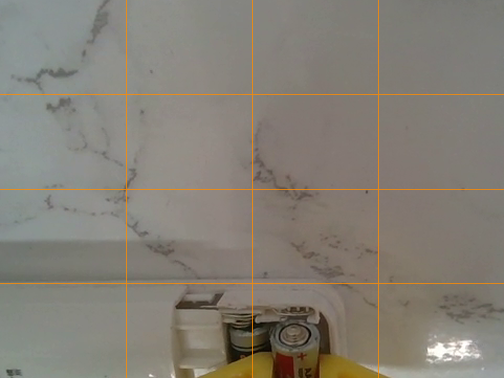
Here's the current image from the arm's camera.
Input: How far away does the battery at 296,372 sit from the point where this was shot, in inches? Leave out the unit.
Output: 3.2
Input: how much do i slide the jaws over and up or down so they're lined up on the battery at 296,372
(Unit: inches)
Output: right 0.0 and up 0.4
